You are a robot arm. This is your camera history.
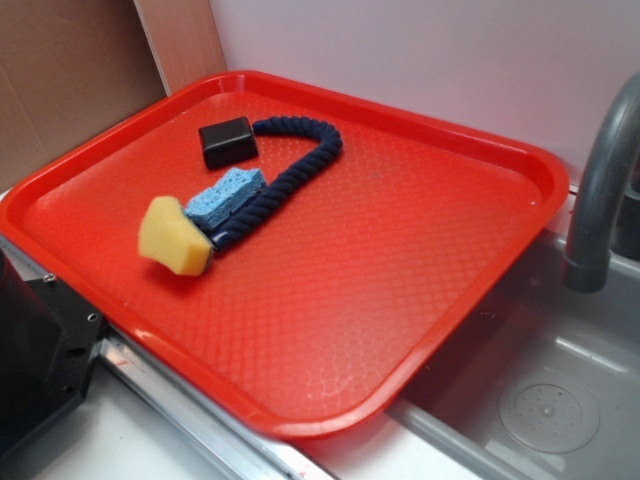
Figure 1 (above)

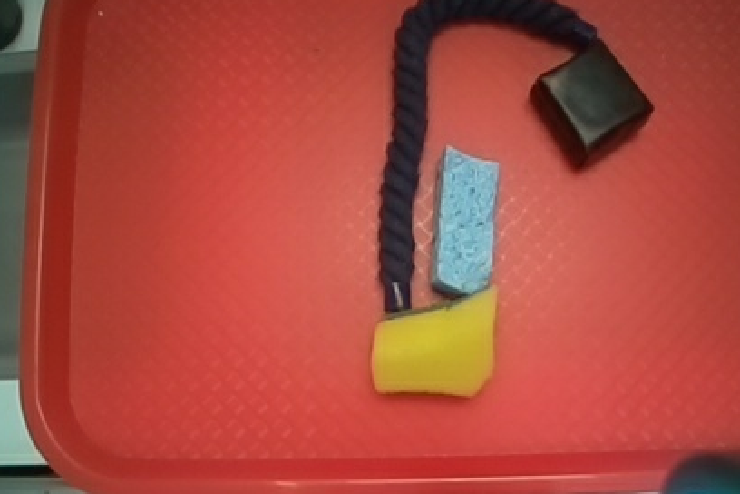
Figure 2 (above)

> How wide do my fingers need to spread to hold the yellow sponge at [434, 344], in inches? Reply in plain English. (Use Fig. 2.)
The yellow sponge at [434, 344]: about 2.3in.
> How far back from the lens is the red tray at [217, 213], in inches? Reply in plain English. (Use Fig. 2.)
11.9in or so.
